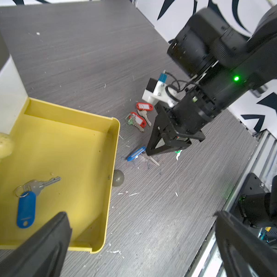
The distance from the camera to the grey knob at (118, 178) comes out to 0.277 m.
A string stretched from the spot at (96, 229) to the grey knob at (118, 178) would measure 0.087 m.
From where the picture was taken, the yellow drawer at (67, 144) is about 0.308 m away.
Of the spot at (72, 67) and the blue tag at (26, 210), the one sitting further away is the spot at (72, 67).
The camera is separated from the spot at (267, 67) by 0.154 m.
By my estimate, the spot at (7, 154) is 0.178 m from the camera.
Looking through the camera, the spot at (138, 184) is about 0.327 m away.
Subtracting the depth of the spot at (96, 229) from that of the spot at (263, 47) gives -0.120 m.
